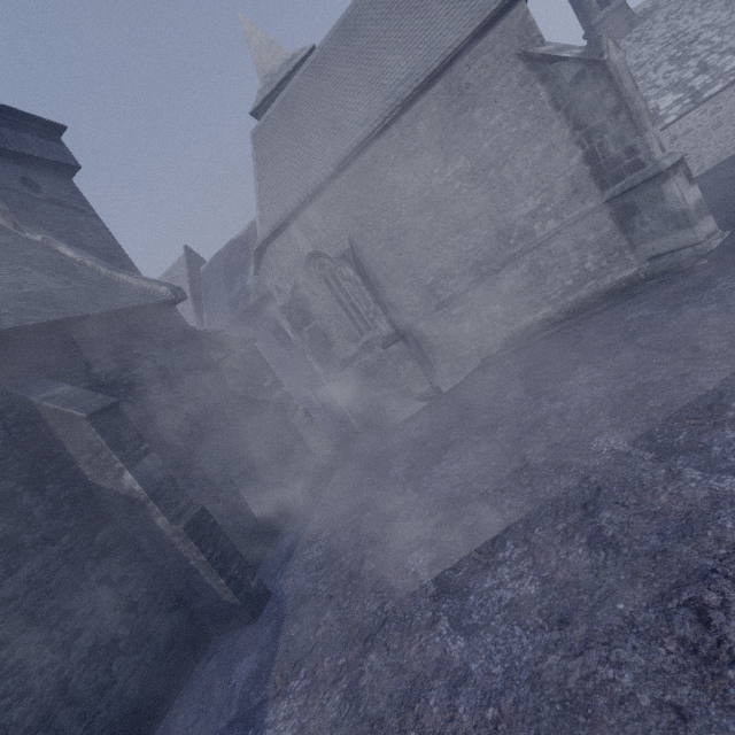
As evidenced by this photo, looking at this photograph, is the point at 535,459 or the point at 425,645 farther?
the point at 535,459

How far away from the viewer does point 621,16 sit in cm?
2041

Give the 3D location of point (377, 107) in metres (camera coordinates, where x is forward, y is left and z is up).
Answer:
(10.78, -0.29, 7.63)

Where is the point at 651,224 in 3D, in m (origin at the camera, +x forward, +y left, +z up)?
(8.80, -6.80, 3.42)

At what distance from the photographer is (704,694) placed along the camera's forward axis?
2.60 metres

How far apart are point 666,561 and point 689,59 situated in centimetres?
2529

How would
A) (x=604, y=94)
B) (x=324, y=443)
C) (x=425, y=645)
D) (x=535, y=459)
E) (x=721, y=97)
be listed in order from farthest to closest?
(x=721, y=97) → (x=324, y=443) → (x=604, y=94) → (x=535, y=459) → (x=425, y=645)

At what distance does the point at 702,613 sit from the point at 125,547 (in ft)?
26.9

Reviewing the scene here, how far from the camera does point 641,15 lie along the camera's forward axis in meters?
20.6

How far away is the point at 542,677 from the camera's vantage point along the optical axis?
3.29 m

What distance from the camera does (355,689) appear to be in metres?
4.32

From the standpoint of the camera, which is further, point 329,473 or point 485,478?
point 329,473

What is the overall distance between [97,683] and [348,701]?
4167mm

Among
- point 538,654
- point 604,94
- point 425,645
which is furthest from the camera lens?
point 604,94

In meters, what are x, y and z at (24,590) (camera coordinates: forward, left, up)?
(5.41, 5.04, -3.29)

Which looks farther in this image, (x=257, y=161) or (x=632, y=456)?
(x=257, y=161)

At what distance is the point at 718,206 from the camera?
1178cm

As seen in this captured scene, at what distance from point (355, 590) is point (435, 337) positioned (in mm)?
8253

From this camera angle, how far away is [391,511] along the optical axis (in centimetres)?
738

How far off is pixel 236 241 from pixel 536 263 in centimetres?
1816

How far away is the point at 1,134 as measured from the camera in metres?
11.3

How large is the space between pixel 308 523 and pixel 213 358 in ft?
17.4

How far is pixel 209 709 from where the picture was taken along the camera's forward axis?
5.52 meters
